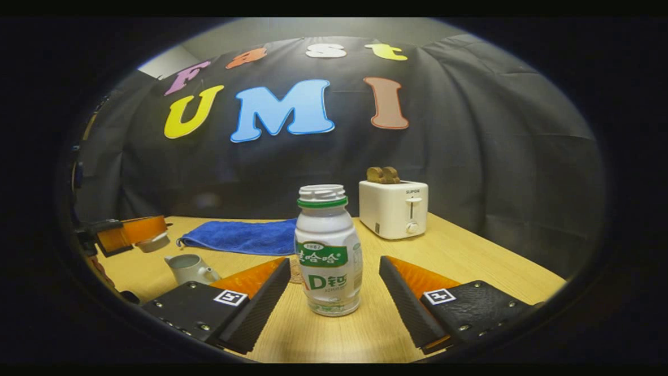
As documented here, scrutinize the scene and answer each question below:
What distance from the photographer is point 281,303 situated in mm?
165

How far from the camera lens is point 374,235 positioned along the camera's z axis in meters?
0.413

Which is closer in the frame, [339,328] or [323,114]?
[339,328]

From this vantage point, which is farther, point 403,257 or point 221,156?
point 221,156

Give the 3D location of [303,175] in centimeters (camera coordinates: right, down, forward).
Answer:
(-9.9, -4.7, 55.9)

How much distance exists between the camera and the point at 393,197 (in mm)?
363

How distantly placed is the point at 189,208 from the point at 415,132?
3.348 feet

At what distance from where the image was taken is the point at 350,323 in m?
0.131

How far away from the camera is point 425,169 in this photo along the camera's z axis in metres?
0.570

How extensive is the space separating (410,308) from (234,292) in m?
0.099

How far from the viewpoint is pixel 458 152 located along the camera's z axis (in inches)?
21.60

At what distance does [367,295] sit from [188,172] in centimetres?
81.6

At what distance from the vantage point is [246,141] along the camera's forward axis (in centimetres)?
52.4

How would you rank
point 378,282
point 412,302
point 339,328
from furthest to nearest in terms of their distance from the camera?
point 378,282, point 339,328, point 412,302

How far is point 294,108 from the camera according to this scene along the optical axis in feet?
1.680

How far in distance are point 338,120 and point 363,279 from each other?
519mm

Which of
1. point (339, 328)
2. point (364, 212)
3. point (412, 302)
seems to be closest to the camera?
point (412, 302)

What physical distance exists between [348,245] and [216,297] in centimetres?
11.4

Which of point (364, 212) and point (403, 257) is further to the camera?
point (364, 212)

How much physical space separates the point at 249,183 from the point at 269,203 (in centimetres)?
11.2

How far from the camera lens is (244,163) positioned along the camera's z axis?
539 millimetres

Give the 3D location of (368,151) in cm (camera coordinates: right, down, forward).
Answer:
(11.7, -14.0, 55.8)

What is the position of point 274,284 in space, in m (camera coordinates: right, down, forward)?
(-0.040, 0.073, 0.092)
